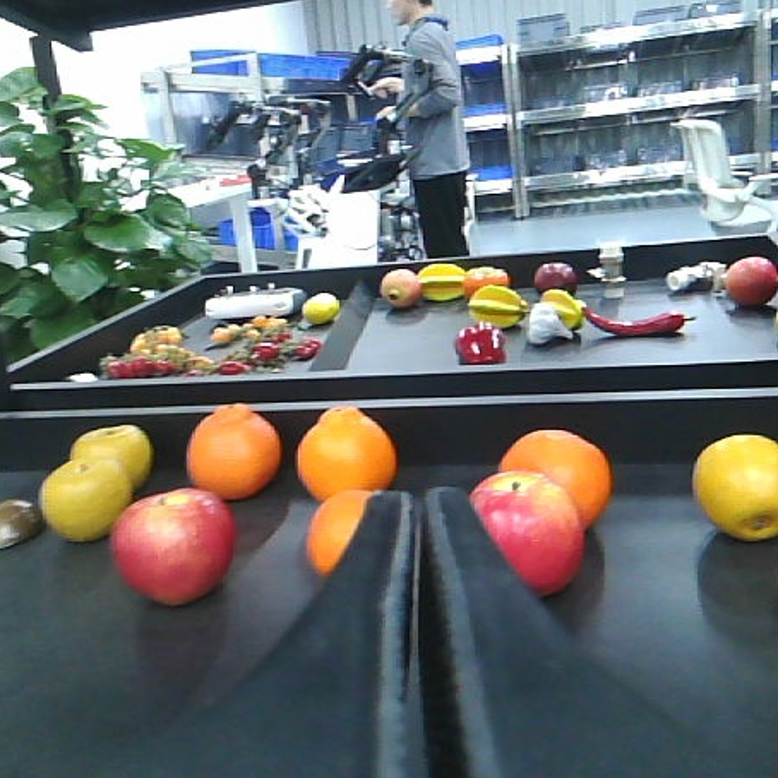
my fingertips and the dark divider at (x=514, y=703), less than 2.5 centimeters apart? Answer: no
